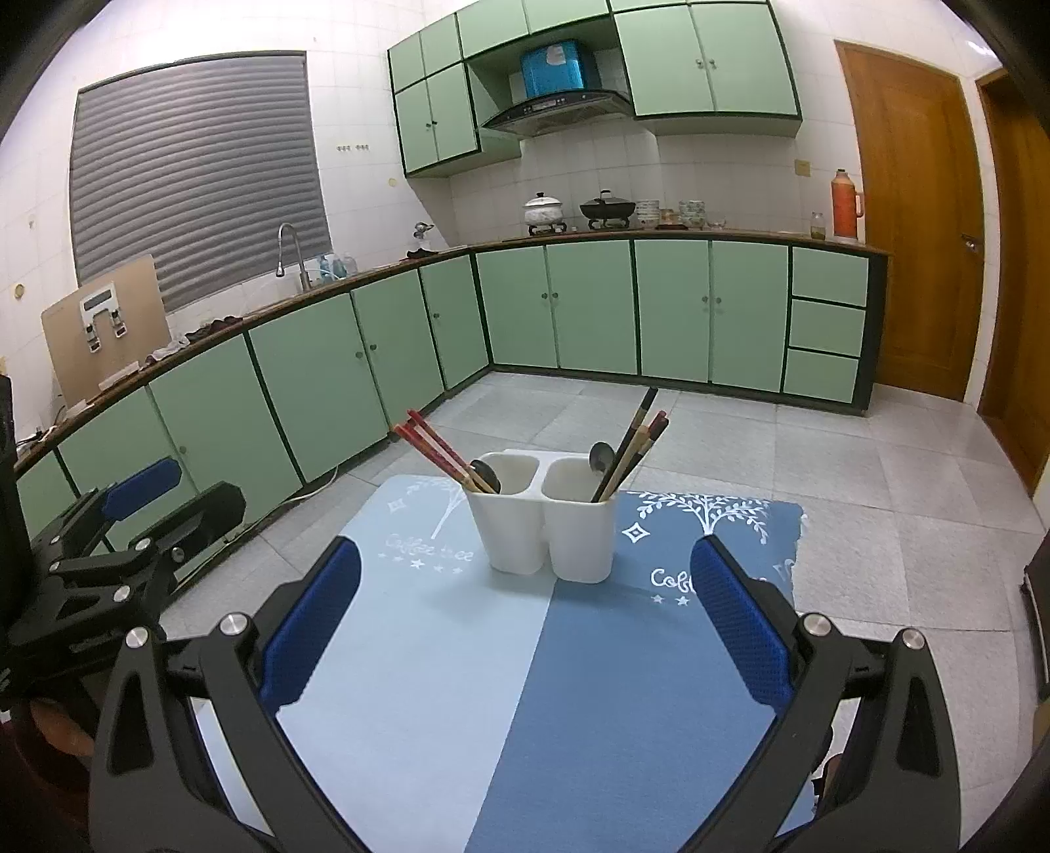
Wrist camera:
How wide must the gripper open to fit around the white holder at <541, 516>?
approx. 142 mm
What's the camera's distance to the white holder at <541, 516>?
approx. 382 mm
